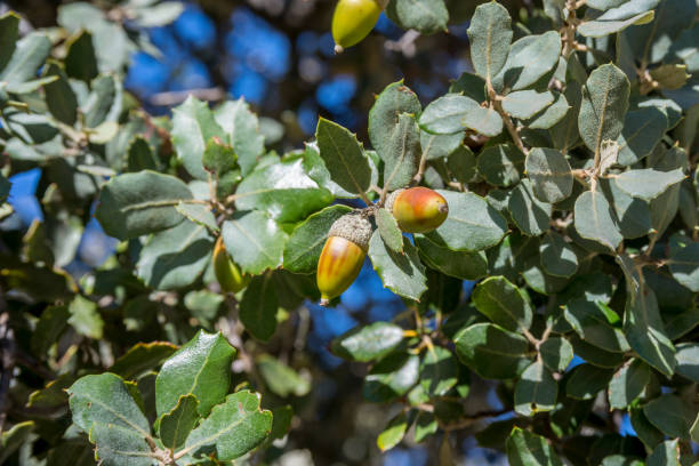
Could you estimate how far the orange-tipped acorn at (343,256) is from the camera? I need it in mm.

285 millimeters

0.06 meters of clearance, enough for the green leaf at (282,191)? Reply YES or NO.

YES

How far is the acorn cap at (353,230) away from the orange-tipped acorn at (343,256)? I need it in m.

0.010 meters

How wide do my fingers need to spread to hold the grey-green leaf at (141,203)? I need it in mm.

22 millimeters

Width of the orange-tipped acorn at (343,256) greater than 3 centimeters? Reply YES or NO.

NO

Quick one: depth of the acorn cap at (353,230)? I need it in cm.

28.9 centimeters

